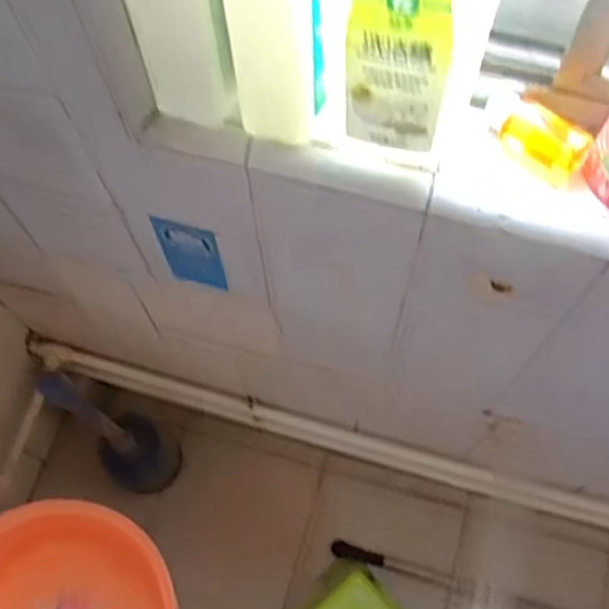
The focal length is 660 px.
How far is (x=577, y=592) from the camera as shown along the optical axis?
1222 millimetres

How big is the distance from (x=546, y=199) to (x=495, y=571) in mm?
961

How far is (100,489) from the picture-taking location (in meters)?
1.235

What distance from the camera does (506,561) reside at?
1.247m

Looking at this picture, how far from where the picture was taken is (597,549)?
1228 millimetres

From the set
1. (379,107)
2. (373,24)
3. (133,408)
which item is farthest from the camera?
(133,408)

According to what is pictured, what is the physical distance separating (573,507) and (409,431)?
40.0cm

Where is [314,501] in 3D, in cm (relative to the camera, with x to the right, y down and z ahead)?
(2.0, 39.5, 128.7)

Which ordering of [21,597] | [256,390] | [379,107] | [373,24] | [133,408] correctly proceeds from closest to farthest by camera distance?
1. [373,24]
2. [379,107]
3. [21,597]
4. [256,390]
5. [133,408]

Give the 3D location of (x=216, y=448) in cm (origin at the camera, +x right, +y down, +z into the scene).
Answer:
(-17.5, 29.0, 130.8)

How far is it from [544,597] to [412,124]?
1106mm

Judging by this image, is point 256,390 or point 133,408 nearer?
point 256,390

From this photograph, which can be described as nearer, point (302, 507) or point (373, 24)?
point (373, 24)

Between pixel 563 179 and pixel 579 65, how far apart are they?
0.084 meters

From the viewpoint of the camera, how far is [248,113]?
531 mm

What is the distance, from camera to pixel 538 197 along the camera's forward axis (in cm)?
53.1

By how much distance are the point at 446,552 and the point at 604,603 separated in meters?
0.323

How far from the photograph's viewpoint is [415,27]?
39.4cm

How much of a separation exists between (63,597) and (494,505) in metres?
0.790

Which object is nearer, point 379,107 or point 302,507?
point 379,107

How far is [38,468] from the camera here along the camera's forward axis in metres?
1.311

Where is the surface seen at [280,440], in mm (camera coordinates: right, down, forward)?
(-48, 278, 1320)

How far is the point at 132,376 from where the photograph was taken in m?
1.241
